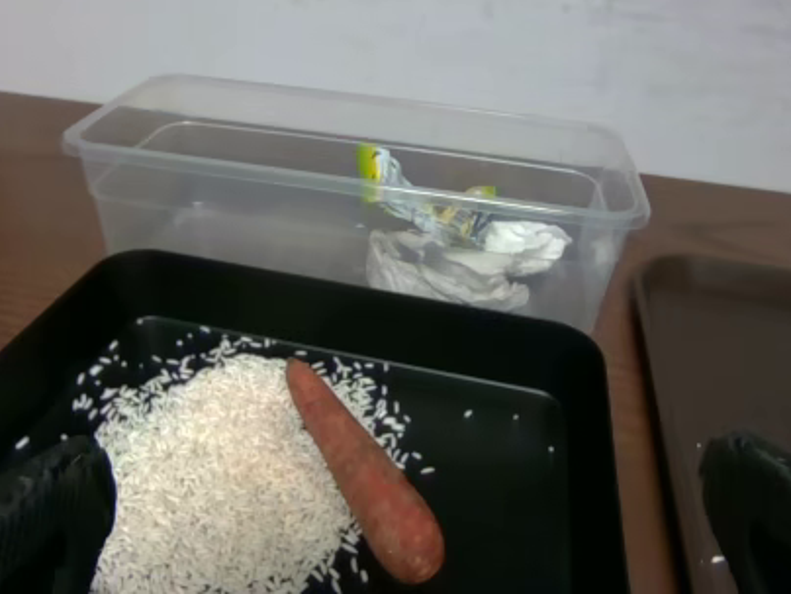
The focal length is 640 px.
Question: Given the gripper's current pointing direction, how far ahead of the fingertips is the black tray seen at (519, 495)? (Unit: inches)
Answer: 5.3 in

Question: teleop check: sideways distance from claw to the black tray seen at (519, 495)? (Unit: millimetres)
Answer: 52 mm to the right

